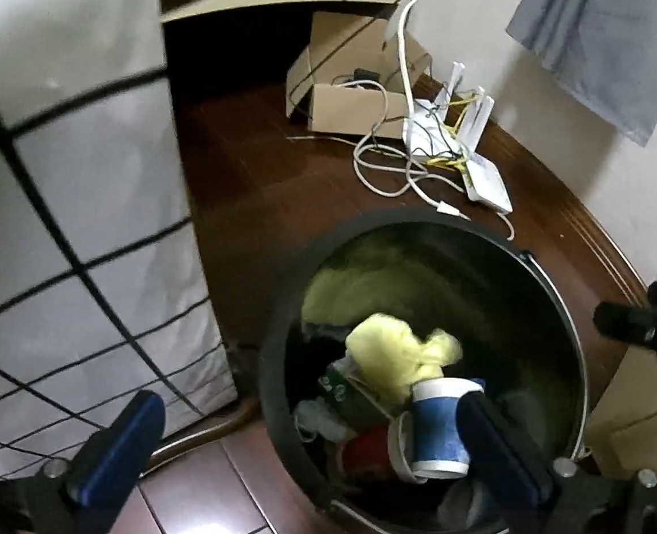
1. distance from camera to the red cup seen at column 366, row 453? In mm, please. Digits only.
304
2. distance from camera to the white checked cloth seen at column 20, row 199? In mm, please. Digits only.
46
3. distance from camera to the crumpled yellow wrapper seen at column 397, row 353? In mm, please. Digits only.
340
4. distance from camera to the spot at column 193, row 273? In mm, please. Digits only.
98
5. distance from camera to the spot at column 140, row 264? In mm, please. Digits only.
81
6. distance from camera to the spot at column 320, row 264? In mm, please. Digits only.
233
